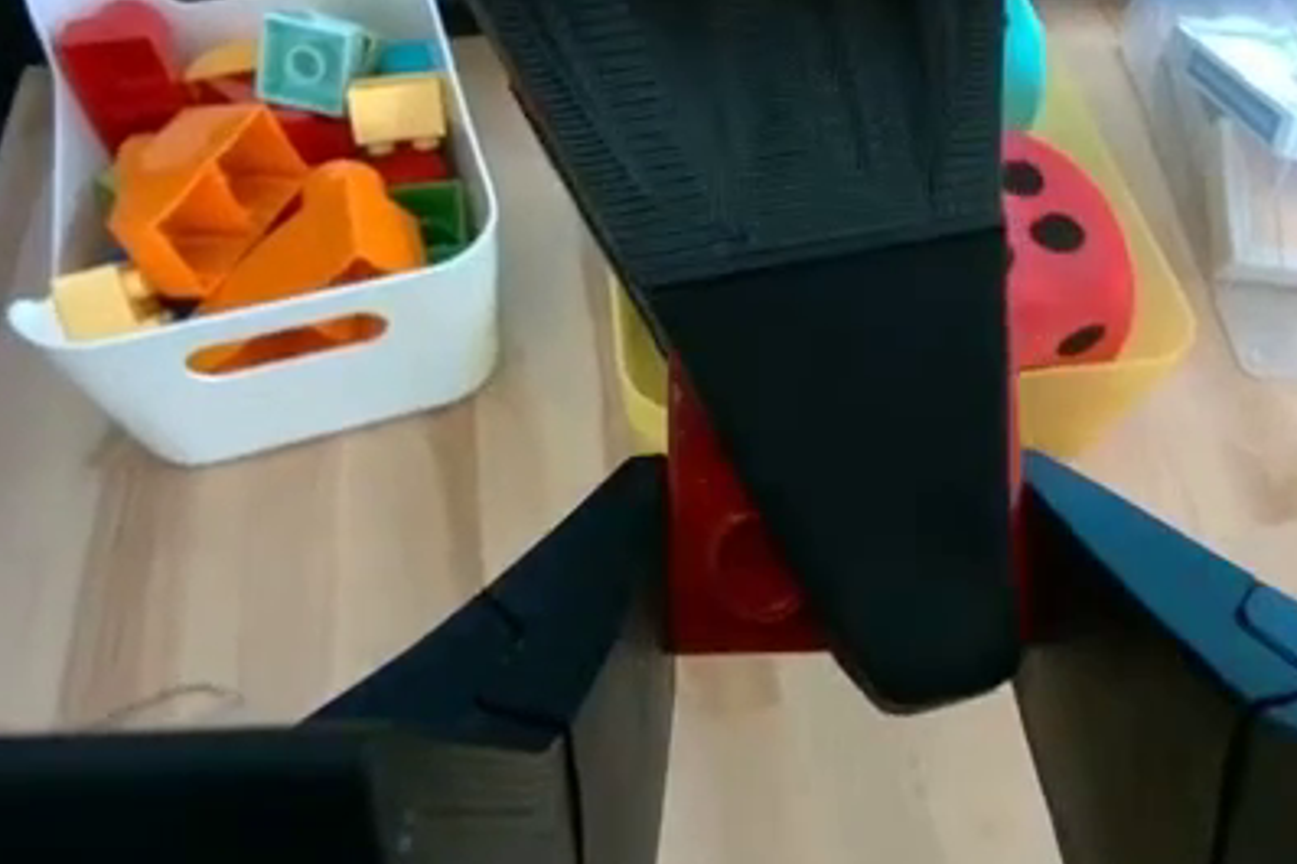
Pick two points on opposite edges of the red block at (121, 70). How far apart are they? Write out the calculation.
Physical size ≈ 3.8 cm
Edge pixels: (78, 96), (171, 42)
Size in pixels = √((171 - 78)² + (96 - 42)²) = 108 px
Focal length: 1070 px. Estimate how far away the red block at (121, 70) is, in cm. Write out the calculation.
Distance from the camera = focal length · physical size / size in pixels = 1070 · 3.8 / 108 = 37.6 cm
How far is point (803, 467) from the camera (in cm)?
8.3
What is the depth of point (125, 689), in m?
0.312
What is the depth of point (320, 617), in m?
0.330
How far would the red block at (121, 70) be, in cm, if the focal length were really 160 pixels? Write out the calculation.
Distance from the camera = focal length · physical size / size in pixels = 160 · 3.8 / 108 = 5.6 cm
